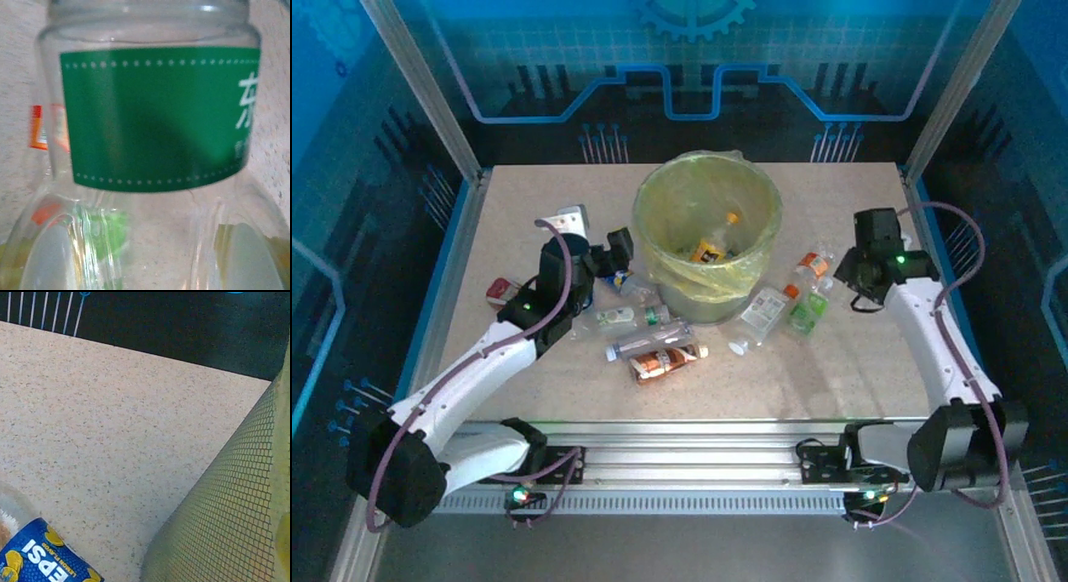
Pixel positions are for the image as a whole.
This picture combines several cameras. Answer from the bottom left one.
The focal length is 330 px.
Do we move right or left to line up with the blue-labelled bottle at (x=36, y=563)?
left
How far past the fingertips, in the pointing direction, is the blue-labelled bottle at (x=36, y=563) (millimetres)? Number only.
103
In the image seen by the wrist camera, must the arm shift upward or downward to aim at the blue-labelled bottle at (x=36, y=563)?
down
